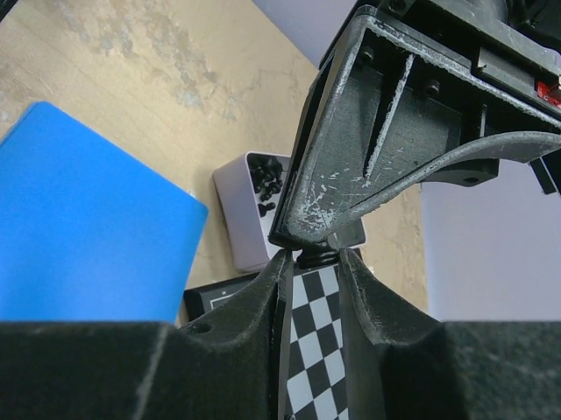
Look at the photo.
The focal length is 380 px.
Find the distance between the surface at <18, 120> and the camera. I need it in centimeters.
Somewhere near 28.6 cm.
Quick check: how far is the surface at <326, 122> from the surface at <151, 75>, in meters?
Estimated: 0.303 m.
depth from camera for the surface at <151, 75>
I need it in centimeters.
It's about 38.2 cm away.
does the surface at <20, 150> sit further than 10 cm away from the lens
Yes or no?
yes
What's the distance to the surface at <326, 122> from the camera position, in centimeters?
That's 13.2 cm.
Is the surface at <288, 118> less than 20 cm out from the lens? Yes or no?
no
